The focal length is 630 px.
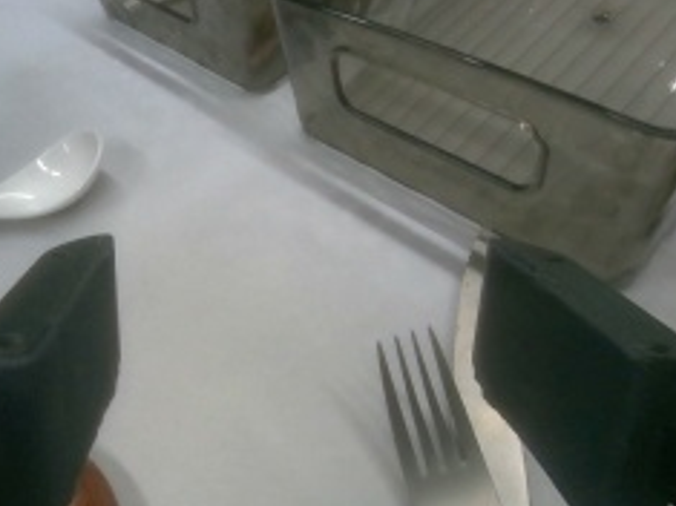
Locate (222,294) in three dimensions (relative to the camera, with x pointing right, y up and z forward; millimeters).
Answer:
(-46, -16, 245)

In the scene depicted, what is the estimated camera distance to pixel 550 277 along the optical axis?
90 mm

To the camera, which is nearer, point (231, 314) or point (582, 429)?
point (582, 429)

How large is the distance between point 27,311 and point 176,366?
0.163 meters

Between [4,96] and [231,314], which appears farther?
[4,96]

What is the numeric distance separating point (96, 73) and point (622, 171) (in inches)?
10.87

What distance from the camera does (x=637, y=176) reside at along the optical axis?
0.600 feet

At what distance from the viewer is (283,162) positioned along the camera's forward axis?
28.1cm

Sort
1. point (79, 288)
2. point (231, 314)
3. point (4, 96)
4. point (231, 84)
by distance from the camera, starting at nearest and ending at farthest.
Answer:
point (79, 288) → point (231, 314) → point (231, 84) → point (4, 96)

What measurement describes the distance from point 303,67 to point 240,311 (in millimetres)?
100

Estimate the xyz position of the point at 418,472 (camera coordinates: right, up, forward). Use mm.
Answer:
(23, -66, 195)

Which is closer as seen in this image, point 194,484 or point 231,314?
point 194,484

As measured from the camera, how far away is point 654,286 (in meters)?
0.228

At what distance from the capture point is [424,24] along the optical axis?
1.055 ft

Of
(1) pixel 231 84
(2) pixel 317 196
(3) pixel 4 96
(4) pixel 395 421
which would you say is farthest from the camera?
(3) pixel 4 96

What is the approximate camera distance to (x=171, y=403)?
0.722 ft

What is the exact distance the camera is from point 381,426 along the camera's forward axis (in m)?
0.209

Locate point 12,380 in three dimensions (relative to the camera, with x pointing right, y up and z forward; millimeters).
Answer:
(-34, -13, 61)

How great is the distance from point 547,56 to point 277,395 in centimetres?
19.6

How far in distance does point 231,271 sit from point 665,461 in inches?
7.54

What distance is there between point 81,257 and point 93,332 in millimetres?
11

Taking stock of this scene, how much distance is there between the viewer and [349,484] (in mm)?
200

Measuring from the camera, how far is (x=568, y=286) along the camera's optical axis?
0.088 metres
